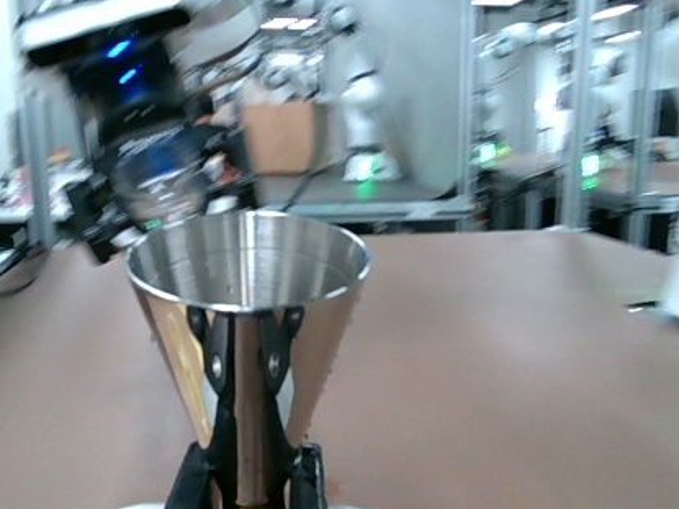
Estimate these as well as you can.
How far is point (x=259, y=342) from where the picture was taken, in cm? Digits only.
11.7
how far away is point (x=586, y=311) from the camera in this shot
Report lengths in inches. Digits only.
35.2
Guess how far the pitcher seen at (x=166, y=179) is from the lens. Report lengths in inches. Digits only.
14.2
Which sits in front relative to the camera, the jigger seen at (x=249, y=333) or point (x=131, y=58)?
jigger seen at (x=249, y=333)
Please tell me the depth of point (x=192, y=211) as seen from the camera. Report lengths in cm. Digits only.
36.4
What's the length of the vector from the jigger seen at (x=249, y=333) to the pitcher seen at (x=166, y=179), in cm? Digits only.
26.6
